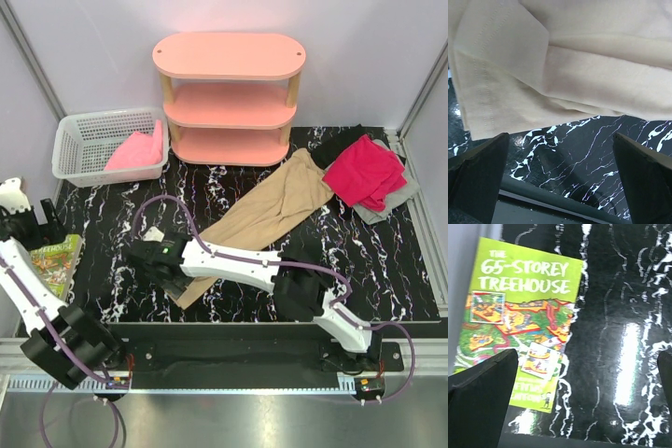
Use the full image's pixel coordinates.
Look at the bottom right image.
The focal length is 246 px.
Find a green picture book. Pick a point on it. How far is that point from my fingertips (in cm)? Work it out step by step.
Where the fingertips would meet: at (588, 358), depth: about 14.9 cm
Green picture book: at (518, 331), depth: about 30.4 cm
Ahead = object depth - fingertip depth = 30.4 - 14.9 = 15.5 cm
Right of the fingertips: about -8.9 cm
Down from the fingertips: about -1.4 cm
Straight-line distance = sqrt(ahead^2 + right^2 + down^2) = sqrt(15.5^2 + (-8.9)^2 + (-1.4)^2) = 17.9 cm
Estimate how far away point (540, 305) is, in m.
0.305
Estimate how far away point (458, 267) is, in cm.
30.1
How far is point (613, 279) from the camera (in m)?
0.339
